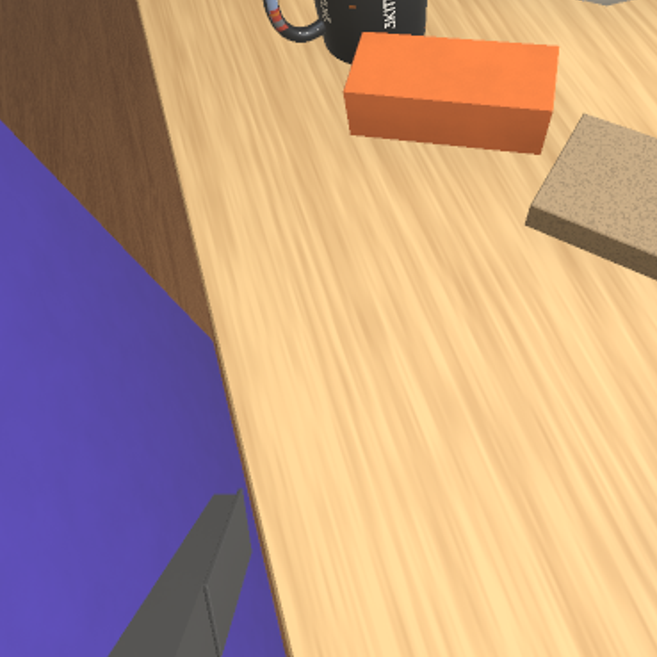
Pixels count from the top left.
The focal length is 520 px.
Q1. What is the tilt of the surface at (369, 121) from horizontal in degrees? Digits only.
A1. 90

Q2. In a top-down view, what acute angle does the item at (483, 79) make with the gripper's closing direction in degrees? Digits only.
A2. 12

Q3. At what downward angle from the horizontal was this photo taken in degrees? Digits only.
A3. 64

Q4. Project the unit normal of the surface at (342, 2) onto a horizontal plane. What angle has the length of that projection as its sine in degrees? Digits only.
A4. 88

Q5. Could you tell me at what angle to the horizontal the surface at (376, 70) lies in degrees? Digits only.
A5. 0

